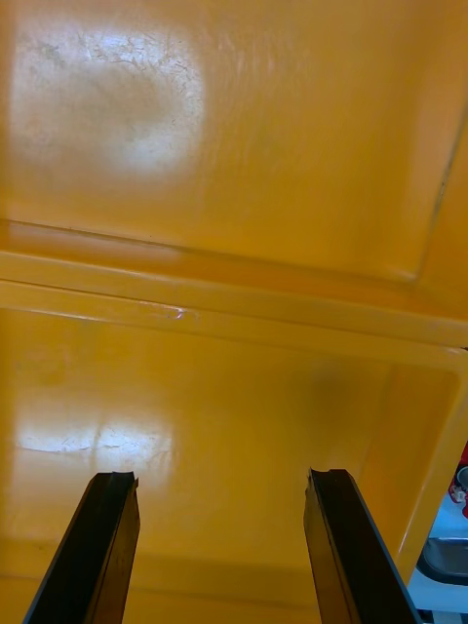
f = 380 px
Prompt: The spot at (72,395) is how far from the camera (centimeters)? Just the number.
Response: 28.0

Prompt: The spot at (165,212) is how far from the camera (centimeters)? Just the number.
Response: 24.6

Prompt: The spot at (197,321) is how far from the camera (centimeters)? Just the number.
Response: 19.9

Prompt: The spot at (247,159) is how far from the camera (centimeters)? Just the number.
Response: 23.8

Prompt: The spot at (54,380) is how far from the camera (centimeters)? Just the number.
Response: 27.7

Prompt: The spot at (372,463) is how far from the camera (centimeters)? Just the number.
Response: 28.9

